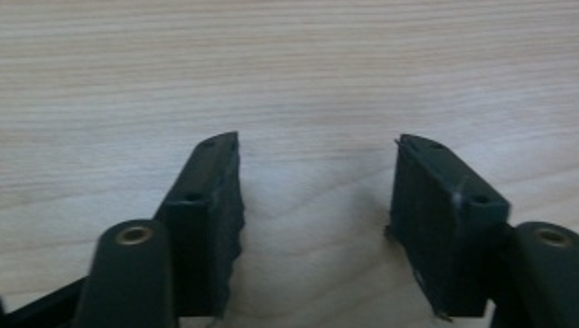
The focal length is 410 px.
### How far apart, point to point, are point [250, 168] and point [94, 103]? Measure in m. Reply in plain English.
It's about 0.053m.

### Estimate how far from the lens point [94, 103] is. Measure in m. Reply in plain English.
About 0.121m.

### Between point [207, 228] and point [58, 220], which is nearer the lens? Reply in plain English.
Point [207, 228].

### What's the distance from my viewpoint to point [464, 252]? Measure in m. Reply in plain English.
I'd estimate 0.070m.

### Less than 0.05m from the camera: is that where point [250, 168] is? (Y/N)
N.

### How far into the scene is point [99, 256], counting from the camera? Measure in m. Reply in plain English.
It's 0.063m away.

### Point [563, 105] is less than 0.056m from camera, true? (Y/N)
N.

